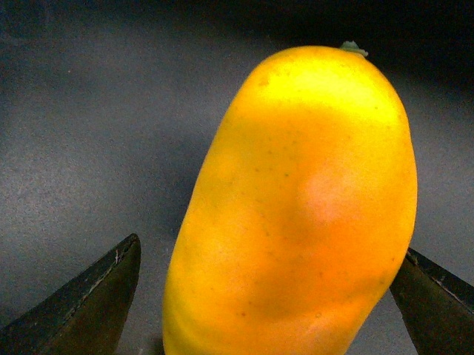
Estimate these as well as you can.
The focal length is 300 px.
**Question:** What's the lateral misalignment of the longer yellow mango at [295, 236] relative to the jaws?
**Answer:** right 0.5 centimetres

